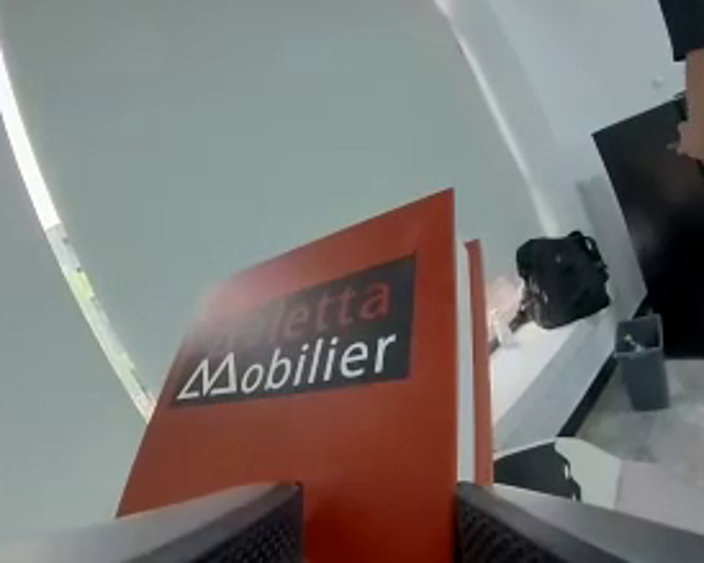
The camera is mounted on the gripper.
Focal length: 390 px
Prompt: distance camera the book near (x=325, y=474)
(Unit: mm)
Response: approx. 110 millimetres

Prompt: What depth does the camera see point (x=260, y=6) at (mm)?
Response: approx. 1147 millimetres

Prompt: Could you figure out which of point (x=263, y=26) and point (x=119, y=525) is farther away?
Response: point (x=263, y=26)

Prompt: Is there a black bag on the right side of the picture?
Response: Yes, a black bag can be seen on the right.

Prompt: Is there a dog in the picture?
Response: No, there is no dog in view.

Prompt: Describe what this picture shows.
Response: A red book with a dark label reading "Mobilier" is between the gripper's fingers in front of a pale grey surface, with a black bag, a grey bin and part of a person's arm off to the right.

